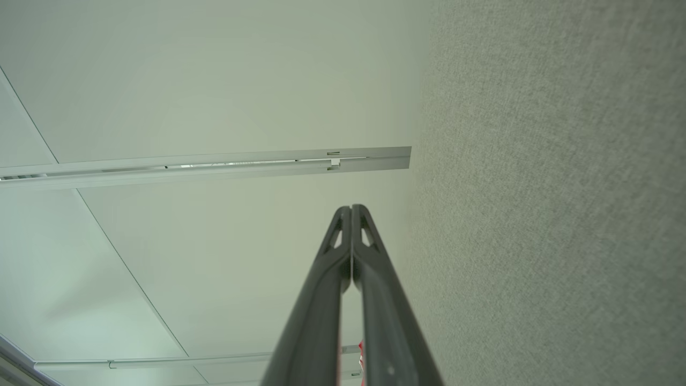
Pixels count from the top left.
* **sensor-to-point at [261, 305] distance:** 106.0 cm.
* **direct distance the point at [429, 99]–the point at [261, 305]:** 102.5 cm.
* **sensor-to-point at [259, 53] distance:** 59.5 cm.
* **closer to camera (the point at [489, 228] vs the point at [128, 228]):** The point at [489, 228].
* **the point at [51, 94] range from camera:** 61.1 cm.
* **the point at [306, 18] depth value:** 56.1 cm.
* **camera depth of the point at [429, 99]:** 32.9 cm.
